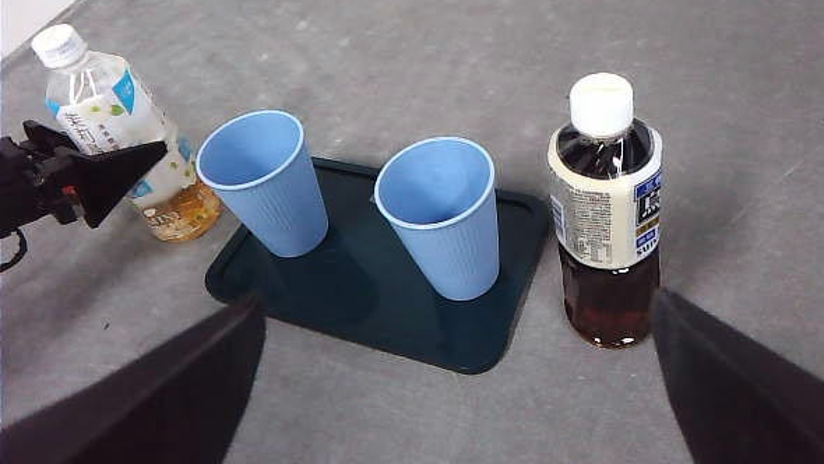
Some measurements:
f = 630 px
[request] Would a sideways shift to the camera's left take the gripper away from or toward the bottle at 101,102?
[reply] toward
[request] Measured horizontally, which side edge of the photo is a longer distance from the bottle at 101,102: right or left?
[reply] right
